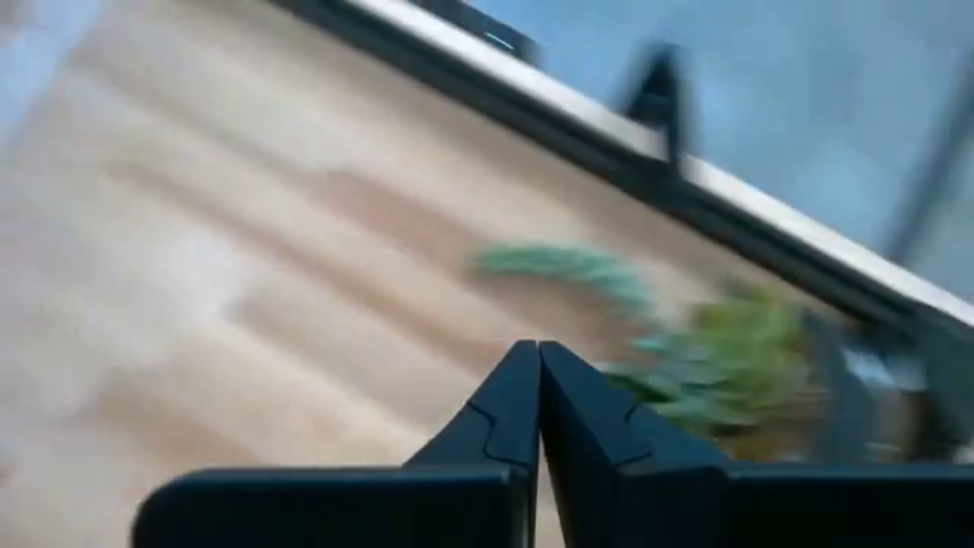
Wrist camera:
> Work out how far the gripper fingertips are from the green sprig located at (716, 358).
6.2 inches
